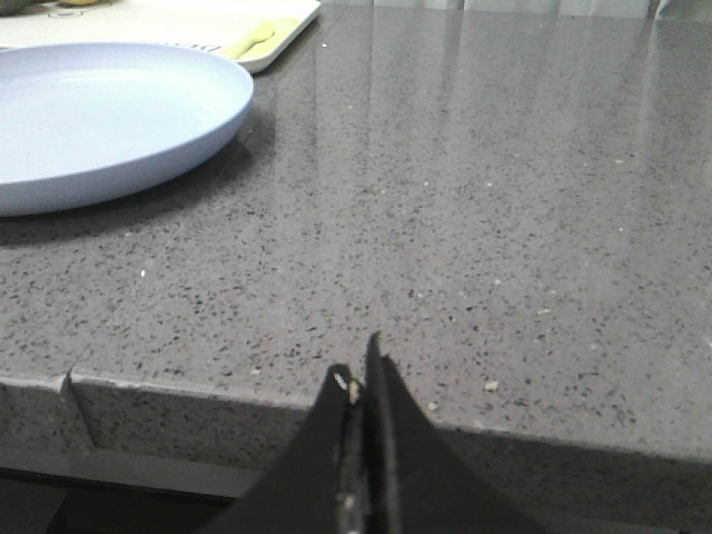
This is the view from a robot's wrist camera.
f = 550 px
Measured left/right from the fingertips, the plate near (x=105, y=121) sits 16.4 cm left.
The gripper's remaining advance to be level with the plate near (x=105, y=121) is 26.3 cm.
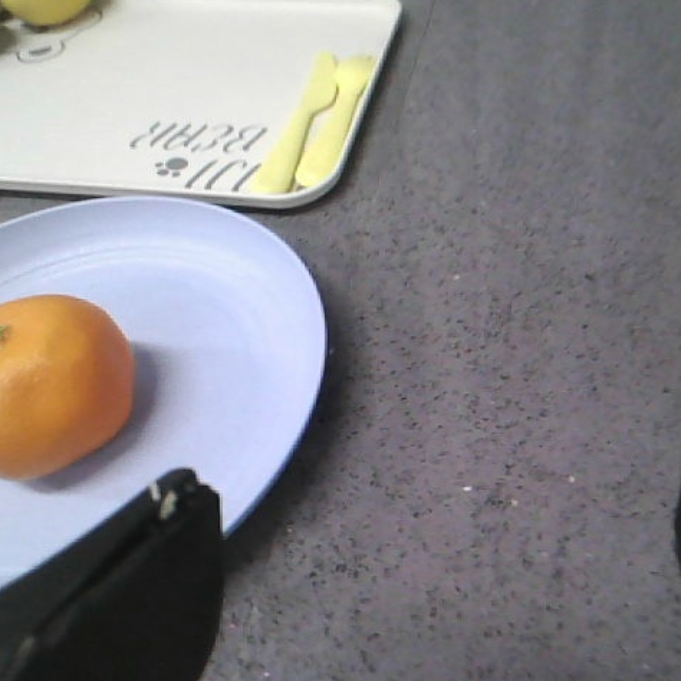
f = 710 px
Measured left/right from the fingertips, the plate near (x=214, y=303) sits 11.1 cm left.
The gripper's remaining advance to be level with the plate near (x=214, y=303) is 23.3 cm.
